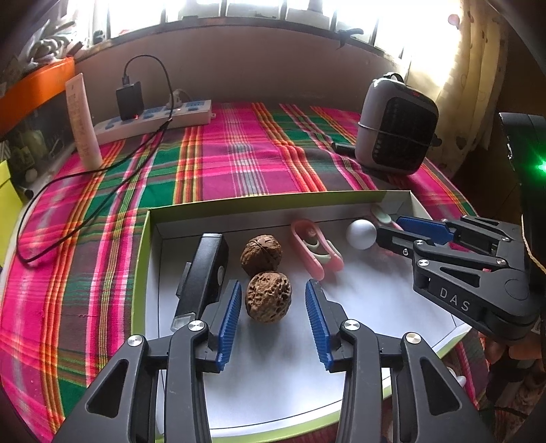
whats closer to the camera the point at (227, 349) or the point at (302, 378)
the point at (227, 349)

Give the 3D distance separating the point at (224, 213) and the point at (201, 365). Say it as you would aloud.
eleven centimetres

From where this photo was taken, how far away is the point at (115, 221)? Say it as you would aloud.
sixteen centimetres

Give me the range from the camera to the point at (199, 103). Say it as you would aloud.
thirty-two centimetres

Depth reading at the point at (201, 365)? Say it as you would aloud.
six centimetres

